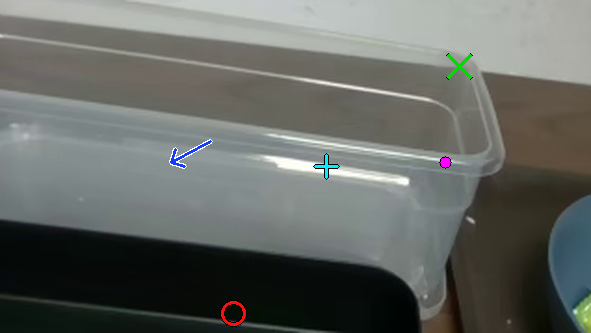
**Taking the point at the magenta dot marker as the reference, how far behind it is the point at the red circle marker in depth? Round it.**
4cm

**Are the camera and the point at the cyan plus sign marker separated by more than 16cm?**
yes

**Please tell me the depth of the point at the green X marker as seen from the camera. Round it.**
36cm

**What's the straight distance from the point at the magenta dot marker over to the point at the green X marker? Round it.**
12cm

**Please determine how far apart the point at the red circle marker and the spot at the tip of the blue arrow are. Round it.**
8cm

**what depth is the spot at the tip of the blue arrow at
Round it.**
29cm

